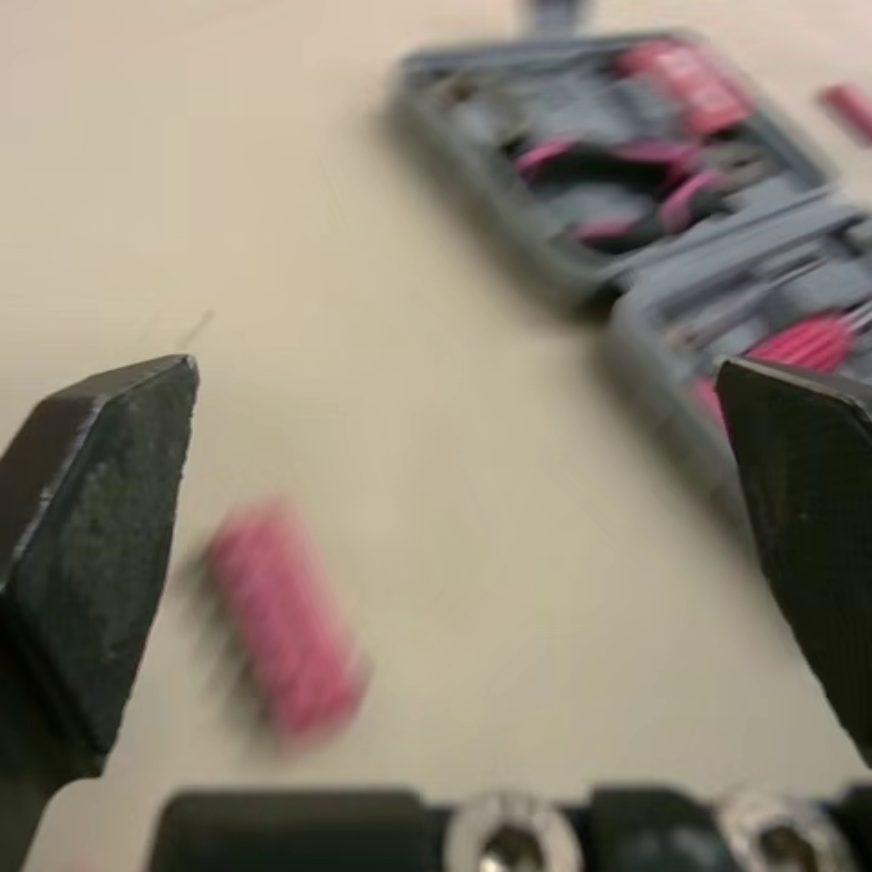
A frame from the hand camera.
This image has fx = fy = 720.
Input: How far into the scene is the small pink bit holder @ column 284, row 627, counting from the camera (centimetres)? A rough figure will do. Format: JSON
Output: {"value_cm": 17}
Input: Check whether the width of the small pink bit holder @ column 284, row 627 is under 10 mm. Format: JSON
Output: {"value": false}
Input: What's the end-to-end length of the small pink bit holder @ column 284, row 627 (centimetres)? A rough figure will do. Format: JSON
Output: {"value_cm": 6}
